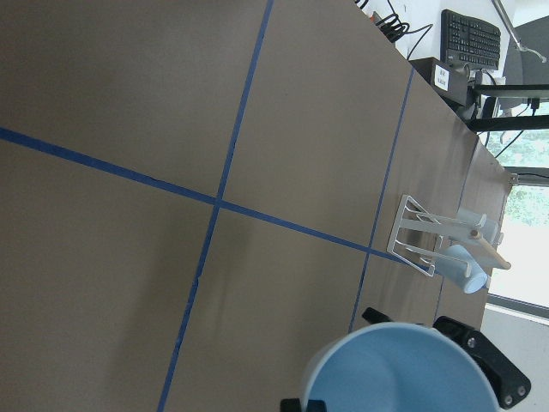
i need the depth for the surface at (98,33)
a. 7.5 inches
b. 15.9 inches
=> b
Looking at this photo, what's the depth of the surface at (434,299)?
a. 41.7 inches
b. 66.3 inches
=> a
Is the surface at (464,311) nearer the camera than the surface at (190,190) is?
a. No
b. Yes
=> a
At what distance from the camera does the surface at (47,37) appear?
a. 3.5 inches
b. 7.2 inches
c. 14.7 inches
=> c
